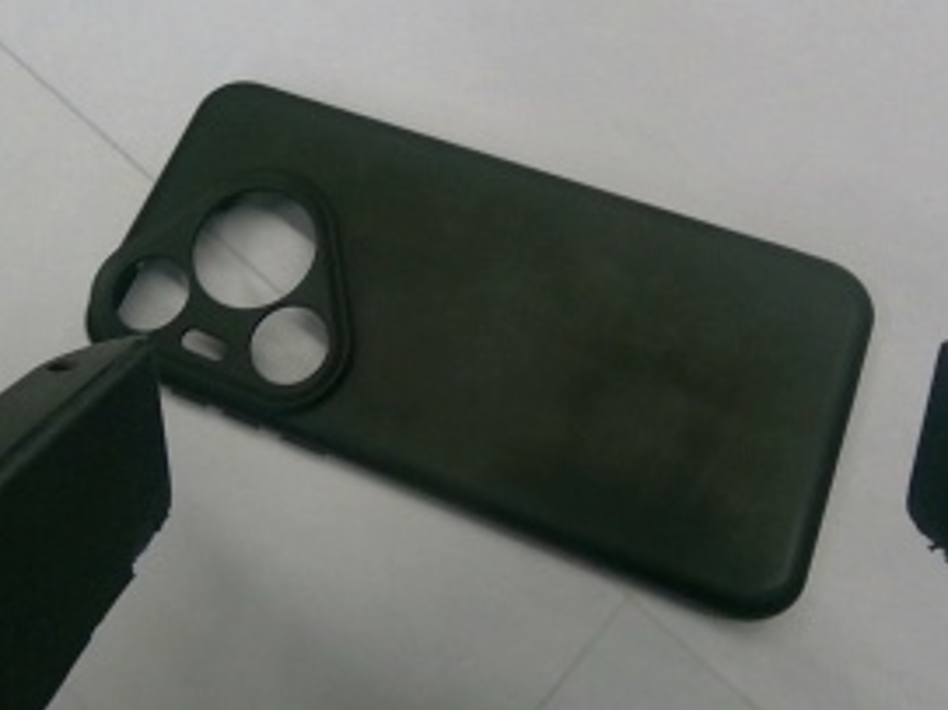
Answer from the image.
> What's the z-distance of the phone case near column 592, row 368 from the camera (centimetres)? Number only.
16.1
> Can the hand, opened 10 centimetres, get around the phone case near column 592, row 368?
Yes
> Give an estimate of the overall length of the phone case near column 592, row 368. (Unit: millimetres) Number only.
163
